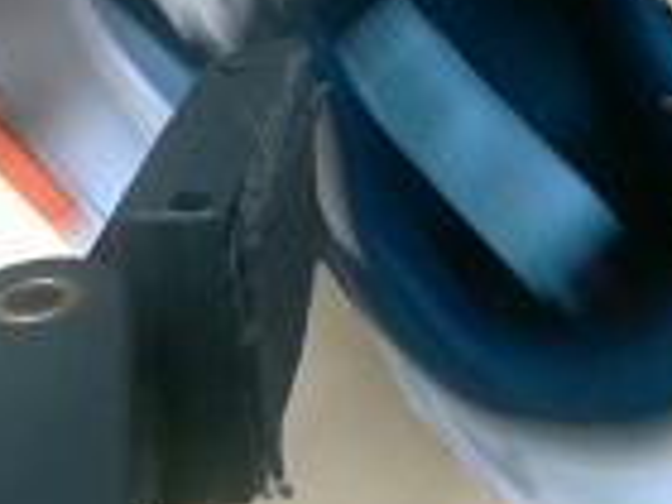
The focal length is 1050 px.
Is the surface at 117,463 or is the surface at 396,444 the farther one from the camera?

surface at 396,444

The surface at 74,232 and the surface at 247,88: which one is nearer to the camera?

surface at 247,88

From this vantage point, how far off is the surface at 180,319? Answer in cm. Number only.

8.2

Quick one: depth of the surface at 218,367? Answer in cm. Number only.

8.3

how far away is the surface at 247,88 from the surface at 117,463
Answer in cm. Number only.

4.6

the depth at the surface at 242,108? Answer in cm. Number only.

9.6

